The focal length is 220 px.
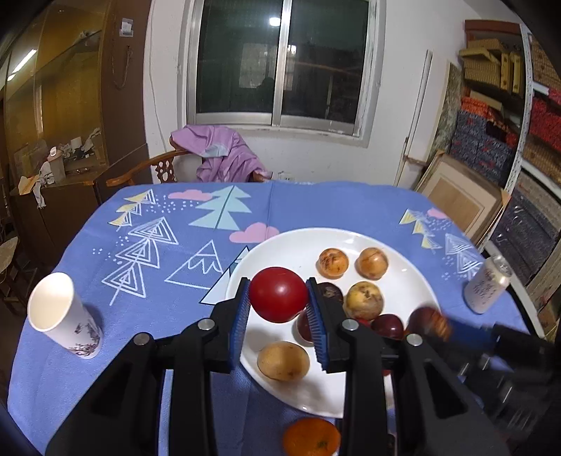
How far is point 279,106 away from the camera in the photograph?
1145 millimetres

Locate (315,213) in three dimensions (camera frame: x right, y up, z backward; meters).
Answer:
(0.073, 0.034, -0.404)

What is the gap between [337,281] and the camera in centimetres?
27.4

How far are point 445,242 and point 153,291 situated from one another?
0.554m

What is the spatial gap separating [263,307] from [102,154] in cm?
109.8

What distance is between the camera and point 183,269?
10.76 inches

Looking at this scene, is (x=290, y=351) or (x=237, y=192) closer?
(x=290, y=351)

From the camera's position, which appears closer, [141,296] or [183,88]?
[141,296]

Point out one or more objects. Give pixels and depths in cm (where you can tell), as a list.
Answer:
- orange (311, 437)
- red tomato (279, 294): 10.1 cm
- white plate (298, 246): 30.1 cm
- table (175, 298): 23.6 cm

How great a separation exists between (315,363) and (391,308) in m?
0.129

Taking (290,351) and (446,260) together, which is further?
(446,260)

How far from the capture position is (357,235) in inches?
12.22

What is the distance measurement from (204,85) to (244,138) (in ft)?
1.525

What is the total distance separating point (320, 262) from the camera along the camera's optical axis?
273 millimetres

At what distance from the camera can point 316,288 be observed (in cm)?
10.8

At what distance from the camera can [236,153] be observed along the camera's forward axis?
0.892 m

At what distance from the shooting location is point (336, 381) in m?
0.165

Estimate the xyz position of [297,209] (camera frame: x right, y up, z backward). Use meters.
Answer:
(0.038, 0.041, -0.406)
